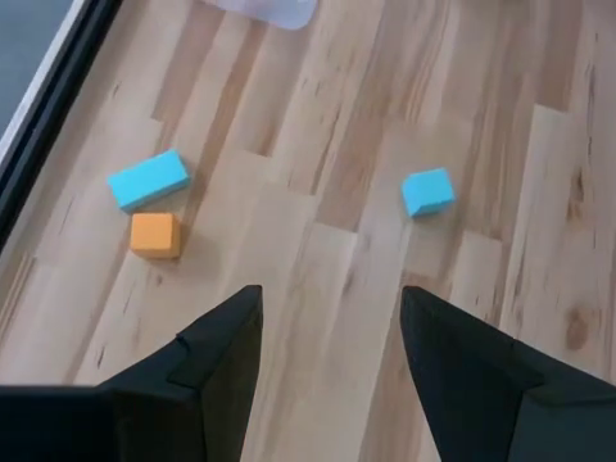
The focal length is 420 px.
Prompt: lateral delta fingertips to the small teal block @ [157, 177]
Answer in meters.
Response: Left by 0.130 m

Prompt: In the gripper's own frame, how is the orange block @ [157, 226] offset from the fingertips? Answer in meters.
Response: Left by 0.121 m, down by 0.047 m and forward by 0.205 m

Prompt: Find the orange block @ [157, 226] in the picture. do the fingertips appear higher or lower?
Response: Lower

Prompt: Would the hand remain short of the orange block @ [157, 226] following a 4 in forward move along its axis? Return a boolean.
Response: True

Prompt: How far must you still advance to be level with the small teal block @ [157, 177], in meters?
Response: 0.242 m

